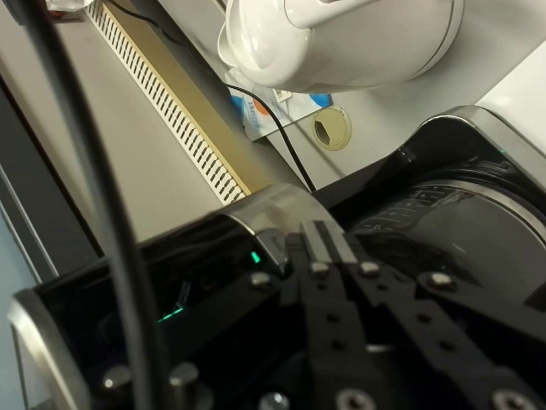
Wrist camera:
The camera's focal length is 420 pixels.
Pixel (124, 389) and the small green panel light at (256, 258) differ in depth, and the closer of them is pixel (124, 389).
Comparing pixel (282, 261) and pixel (39, 153), the smaller distance from the camera belongs to pixel (282, 261).
Of pixel (235, 75) and pixel (165, 216), the camera is closer to pixel (165, 216).
The depth of pixel (417, 29) is 41.7 centimeters.
